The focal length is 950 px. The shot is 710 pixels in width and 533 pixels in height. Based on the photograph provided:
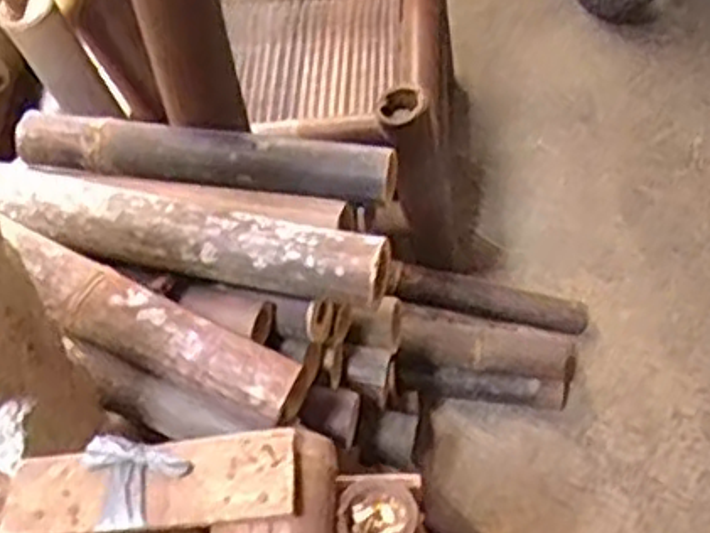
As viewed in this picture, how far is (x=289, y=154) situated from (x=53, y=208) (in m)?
0.26

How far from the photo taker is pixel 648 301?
5.797 ft

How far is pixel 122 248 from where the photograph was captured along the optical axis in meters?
1.03

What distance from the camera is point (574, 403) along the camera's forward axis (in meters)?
1.64

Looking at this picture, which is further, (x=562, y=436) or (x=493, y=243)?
(x=493, y=243)

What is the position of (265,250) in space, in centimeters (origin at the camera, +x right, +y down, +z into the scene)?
(-9.2, -1.7, 98.1)

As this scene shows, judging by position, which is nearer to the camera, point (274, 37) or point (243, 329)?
point (243, 329)

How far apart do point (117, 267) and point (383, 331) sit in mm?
414

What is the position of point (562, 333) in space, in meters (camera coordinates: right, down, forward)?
(0.378, 0.121, 1.711)

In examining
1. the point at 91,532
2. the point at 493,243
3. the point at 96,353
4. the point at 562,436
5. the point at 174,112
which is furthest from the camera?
the point at 493,243

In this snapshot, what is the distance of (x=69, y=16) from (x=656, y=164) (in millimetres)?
1239

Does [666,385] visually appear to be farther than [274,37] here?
No

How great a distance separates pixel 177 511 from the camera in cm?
59.0

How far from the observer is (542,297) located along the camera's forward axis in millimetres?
1747

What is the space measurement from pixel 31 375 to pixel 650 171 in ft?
4.94

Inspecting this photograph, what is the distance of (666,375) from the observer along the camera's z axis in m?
1.66

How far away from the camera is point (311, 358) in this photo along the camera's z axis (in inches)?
44.99

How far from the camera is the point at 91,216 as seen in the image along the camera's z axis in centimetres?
102.3

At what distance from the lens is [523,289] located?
1.75 meters

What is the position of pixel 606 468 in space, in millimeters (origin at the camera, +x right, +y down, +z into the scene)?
(424, 340, 1583)

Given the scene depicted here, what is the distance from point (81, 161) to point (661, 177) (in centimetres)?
129.5

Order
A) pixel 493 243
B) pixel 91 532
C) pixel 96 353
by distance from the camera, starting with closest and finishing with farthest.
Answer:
pixel 91 532
pixel 96 353
pixel 493 243

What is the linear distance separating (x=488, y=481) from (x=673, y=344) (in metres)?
0.45
